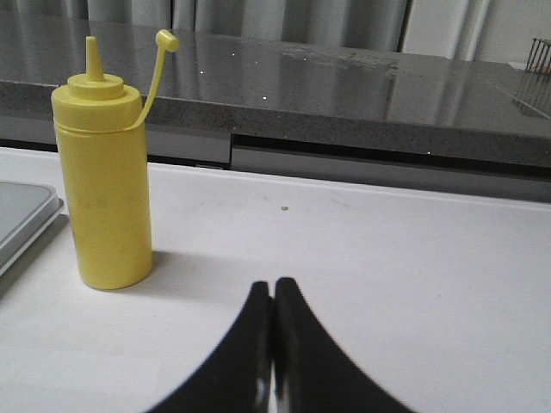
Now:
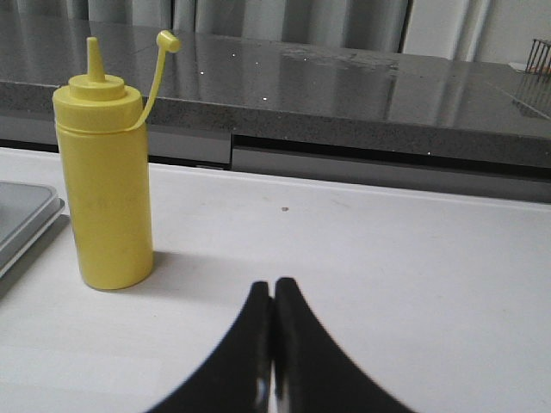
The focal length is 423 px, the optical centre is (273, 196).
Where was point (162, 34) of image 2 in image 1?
[161, 33]
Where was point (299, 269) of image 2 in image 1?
[299, 269]
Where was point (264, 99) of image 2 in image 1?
[264, 98]
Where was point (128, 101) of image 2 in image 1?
[127, 101]
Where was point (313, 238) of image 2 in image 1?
[313, 238]
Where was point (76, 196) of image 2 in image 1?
[75, 196]
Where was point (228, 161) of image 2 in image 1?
[228, 160]
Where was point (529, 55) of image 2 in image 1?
[529, 54]
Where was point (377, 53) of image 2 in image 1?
[377, 53]
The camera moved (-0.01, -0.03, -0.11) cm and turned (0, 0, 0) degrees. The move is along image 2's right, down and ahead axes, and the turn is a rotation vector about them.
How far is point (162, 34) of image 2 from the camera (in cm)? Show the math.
Match in image 1: (161, 33)
Lens distortion: small
Without the rotation = (161, 33) rotated by (0, 0, 0) degrees = (161, 33)
Shift in x = 161 − 162 = -1 px, too small to triangulate
Depth ≈ 25.2 cm
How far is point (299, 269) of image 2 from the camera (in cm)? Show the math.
Match in image 1: (299, 269)
Lens distortion: small
Without the rotation = (299, 269) rotated by (0, 0, 0) degrees = (299, 269)
Shift in x = 299 − 299 = 0 px, too small to triangulate
Depth ≈ 41.5 cm
